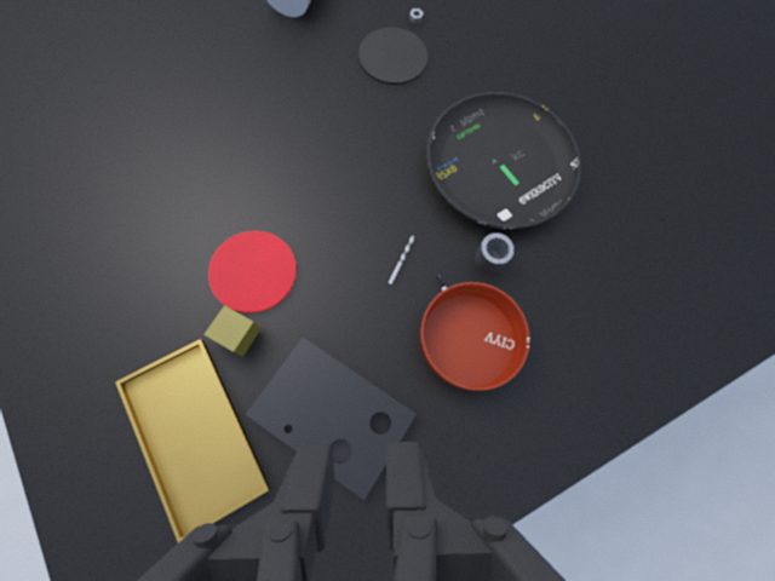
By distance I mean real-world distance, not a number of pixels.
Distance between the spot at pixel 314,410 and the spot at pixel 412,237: 23 cm
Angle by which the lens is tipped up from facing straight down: 17°
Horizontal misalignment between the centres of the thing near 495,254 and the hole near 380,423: 23 cm
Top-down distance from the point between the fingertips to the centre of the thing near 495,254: 24 cm
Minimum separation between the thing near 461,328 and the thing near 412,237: 5 cm
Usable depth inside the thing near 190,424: 1 cm
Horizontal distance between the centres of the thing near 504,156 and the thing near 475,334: 23 cm
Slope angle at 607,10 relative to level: 0°
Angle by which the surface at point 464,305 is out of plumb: 90°
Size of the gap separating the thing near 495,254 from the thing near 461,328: 3 cm
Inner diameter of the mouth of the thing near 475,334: 11 cm
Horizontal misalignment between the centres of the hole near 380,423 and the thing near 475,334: 13 cm
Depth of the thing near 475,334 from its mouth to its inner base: 3 cm
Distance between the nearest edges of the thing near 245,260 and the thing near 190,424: 4 cm
